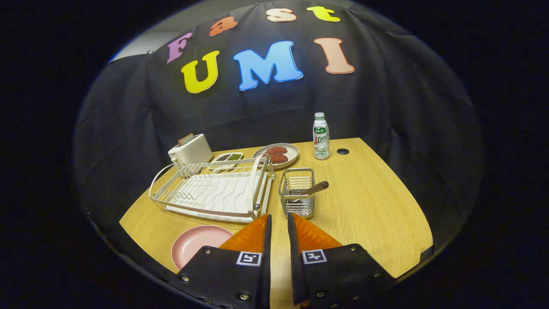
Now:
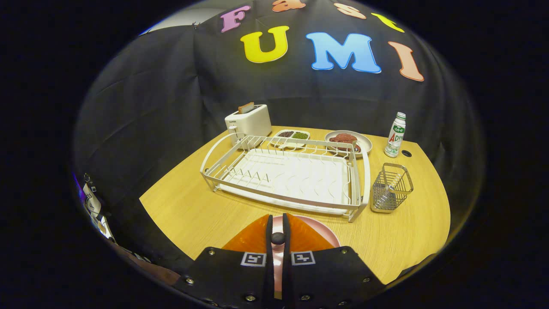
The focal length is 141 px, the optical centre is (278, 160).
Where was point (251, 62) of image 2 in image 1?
[190, 93]
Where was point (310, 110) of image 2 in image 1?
[244, 131]
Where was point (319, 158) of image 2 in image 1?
[243, 174]
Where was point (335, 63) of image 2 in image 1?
[259, 80]
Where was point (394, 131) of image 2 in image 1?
[315, 134]
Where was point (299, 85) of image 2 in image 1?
[230, 108]
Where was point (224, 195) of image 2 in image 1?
[170, 214]
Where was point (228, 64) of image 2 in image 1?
[173, 97]
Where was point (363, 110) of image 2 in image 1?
[292, 120]
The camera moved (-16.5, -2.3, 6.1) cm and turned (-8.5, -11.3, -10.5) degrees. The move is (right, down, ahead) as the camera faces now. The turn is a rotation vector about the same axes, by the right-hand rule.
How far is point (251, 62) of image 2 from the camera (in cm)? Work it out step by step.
Same point in image 1: (190, 93)
Lens distortion: too large to triangulate
Depth by eye ≈ 61.1 cm
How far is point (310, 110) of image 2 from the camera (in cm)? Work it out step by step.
Same point in image 1: (244, 131)
Lens distortion: too large to triangulate
Depth by eye ≈ 69.4 cm
